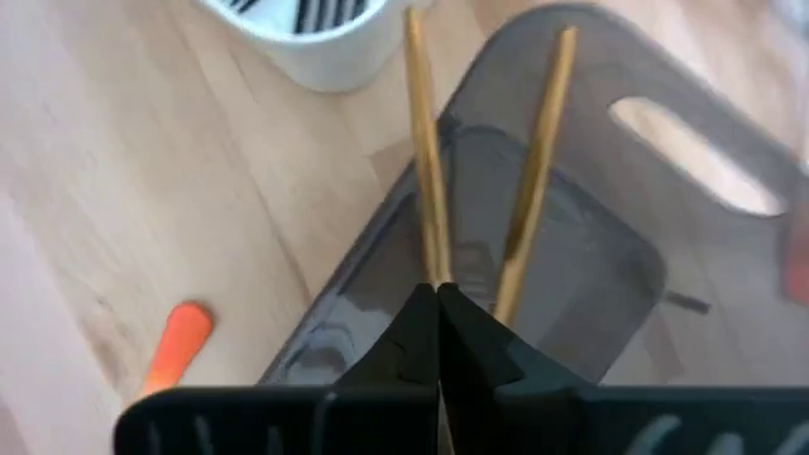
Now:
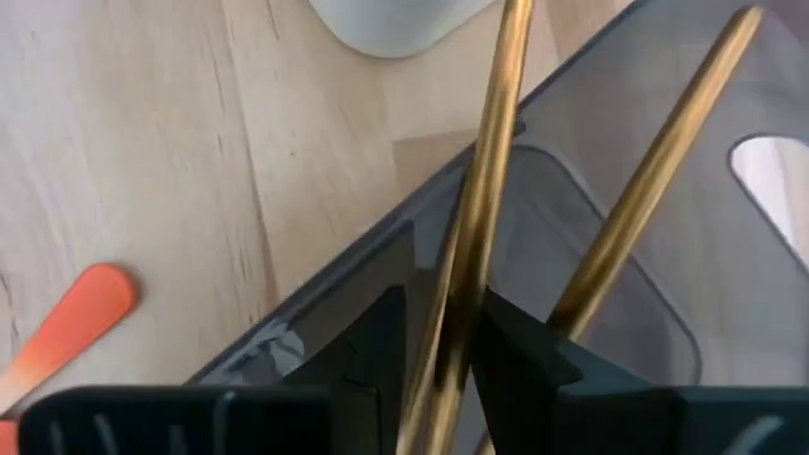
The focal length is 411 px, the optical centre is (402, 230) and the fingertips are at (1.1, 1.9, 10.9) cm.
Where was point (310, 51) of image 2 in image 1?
[285, 103]
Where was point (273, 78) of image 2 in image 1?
[263, 134]
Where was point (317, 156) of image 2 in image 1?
[312, 183]
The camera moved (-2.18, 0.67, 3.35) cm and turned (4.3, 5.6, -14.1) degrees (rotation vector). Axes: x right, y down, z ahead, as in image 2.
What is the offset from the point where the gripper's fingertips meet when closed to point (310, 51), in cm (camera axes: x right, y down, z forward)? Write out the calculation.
Match in image 1: (285, 103)
Lens distortion: small
With the camera's turn undone = (285, 103) rotated by (-4.3, -5.6, 14.1) degrees = (275, 103)
Disparity in y = 103 - 51 = 52 px
Pixels from centre = 103 - 230 = -127 px
Depth = (focal length · move down - pixels from centre · move ahead) / disparity = (411 · 0.67 - (-127) · 3.35) / 52 = (275.37 - (-425.45)) / 52 = 700.82 / 52 = 13.5 cm
Right of the camera = (x - centre x) · depth / focal length = (310 - 402) · 13.5 / 411 = -3.0 cm
Down from the camera = (y - centre y) · depth / focal length = (51 - 230) · 13.5 / 411 = -5.9 cm
Offset = (right, down, depth) - fingertips = (-3.0, -5.9, 13.5) - (1.1, 1.9, 10.9) = (-4.1, -7.8, 2.6) cm
Between the fingers? no
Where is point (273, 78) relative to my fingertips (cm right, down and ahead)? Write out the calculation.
Match in image 1: (263, 134)
Lens distortion: small
With the camera's turn undone = (263, 134) rotated by (-4.3, -5.6, 14.1) degrees = (245, 127)
Disparity in y = 127 - 78 = 49 px
Pixels from centre = 127 - 230 = -103 px
Depth = (focal length · move down - pixels from centre · move ahead) / disparity = (411 · 0.67 - (-103) · 3.35) / 49 = (275.37 - (-345.05)) / 49 = 620.42 / 49 = 12.7 cm
Right of the camera = (x - centre x) · depth / focal length = (273 - 402) · 12.7 / 411 = -4.0 cm
Down from the camera = (y - centre y) · depth / focal length = (78 - 230) · 12.7 / 411 = -4.7 cm
Offset = (right, down, depth) - fingertips = (-4.0, -4.7, 12.7) - (1.1, 1.9, 10.9) = (-5.1, -6.6, 1.8) cm
Between the fingers? no
